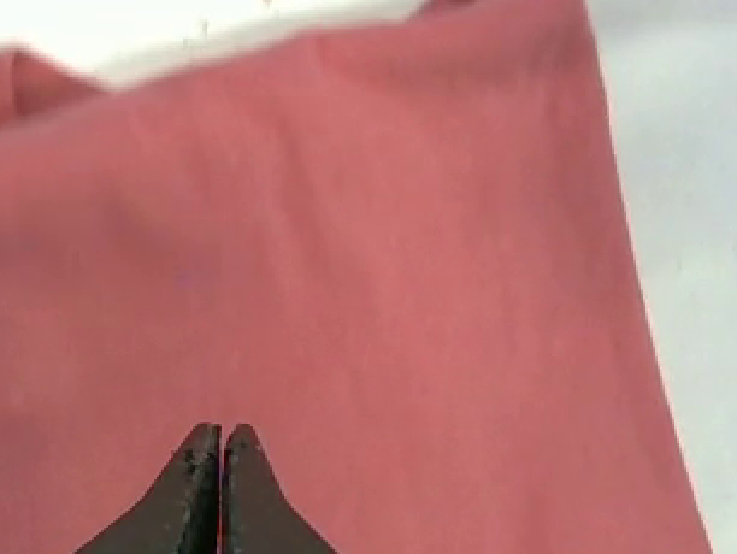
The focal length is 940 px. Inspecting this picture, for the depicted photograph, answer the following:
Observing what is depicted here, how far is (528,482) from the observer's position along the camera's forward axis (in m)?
0.310

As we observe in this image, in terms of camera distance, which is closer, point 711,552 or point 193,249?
point 193,249

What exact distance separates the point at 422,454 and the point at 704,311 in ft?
0.525

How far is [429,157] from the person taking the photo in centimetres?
29.2

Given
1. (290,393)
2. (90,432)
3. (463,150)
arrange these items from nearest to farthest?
(90,432)
(290,393)
(463,150)

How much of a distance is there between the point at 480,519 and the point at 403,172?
111 millimetres

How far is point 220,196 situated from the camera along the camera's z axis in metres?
0.252

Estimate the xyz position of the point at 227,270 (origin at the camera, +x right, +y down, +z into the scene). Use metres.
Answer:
(-0.038, -0.001, 0.252)

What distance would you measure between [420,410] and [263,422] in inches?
2.13

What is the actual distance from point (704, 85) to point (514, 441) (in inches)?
6.85

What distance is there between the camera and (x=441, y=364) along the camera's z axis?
11.48 inches

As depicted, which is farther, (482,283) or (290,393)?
(482,283)

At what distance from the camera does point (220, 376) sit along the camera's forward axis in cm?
24.8

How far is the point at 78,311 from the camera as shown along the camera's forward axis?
22.8cm

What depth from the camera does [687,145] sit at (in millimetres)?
384

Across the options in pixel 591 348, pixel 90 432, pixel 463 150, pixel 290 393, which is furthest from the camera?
pixel 591 348

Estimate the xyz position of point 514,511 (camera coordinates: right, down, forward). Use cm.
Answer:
(4.6, 7.6, 30.6)

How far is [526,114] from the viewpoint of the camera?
311 mm

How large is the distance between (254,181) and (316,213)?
0.070 ft

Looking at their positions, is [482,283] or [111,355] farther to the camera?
[482,283]

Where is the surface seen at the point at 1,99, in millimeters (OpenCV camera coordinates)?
(-91, -44, 227)

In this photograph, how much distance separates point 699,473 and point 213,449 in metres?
0.297

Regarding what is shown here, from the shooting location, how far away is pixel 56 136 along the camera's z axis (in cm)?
22.8
